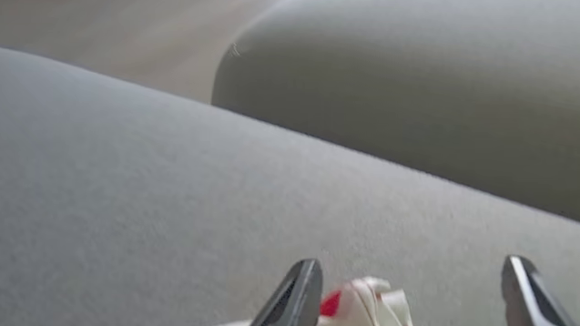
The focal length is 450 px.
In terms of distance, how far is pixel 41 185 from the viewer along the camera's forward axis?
28.4 cm

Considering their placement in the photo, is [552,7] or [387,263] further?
[552,7]

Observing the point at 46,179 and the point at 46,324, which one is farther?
the point at 46,179

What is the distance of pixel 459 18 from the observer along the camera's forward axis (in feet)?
1.516

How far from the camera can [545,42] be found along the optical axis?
1.360 ft

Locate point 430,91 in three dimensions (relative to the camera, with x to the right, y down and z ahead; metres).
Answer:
(0.129, -0.068, 0.413)

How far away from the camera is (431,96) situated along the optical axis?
41.3 centimetres

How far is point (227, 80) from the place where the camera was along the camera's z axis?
0.538 metres

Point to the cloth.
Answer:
(367, 323)

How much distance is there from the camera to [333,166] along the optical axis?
279mm

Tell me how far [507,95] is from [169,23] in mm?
1272

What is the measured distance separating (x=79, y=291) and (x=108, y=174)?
8.6 centimetres

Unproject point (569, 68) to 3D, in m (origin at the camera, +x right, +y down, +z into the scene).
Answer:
(0.252, -0.091, 0.380)

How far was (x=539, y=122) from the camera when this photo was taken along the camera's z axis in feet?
1.200

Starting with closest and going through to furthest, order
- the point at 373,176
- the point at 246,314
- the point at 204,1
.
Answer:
the point at 246,314 < the point at 373,176 < the point at 204,1

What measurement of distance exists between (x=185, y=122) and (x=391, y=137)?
0.189 meters

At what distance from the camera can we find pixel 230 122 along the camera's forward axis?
1.074 feet

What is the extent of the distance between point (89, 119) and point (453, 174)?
0.932 feet
